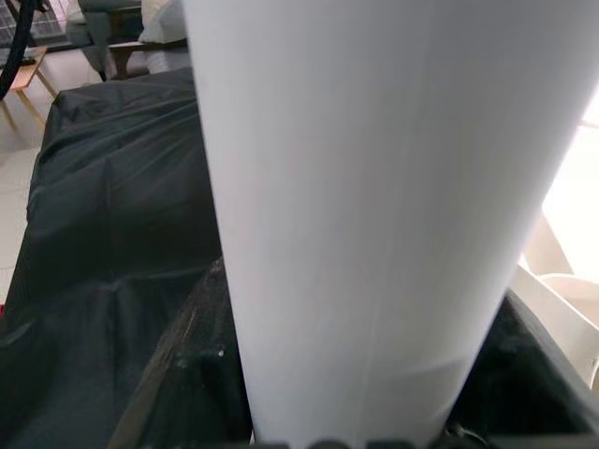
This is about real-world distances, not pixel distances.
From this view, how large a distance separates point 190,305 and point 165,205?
25.7 cm

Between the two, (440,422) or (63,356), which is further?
(63,356)

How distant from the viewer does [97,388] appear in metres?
0.18

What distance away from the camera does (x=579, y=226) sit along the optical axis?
29.4 centimetres

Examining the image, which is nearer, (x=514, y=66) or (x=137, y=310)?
(x=514, y=66)

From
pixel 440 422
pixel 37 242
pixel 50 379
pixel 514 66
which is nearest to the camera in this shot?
pixel 514 66

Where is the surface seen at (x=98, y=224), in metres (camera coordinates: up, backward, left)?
(-0.003, -0.278, 0.147)

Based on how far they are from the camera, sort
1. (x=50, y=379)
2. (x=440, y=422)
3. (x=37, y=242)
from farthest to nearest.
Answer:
1. (x=37, y=242)
2. (x=50, y=379)
3. (x=440, y=422)

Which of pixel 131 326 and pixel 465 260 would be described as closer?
pixel 465 260

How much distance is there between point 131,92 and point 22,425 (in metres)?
0.40

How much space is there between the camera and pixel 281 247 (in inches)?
2.09

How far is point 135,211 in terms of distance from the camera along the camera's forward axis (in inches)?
11.56

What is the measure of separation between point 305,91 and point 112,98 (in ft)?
1.56

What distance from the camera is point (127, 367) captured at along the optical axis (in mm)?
192

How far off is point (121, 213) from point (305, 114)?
0.28 meters

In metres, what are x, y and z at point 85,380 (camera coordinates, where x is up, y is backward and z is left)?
(-0.079, -0.185, 0.104)

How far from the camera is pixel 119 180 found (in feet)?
1.06

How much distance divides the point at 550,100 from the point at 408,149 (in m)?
0.02

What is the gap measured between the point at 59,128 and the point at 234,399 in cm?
41.4

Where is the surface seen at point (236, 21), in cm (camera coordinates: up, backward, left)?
(2.2, -4.2, 0.7)

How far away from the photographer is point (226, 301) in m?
0.06

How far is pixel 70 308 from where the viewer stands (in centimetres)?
21.7

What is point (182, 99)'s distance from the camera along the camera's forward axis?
1.509 ft
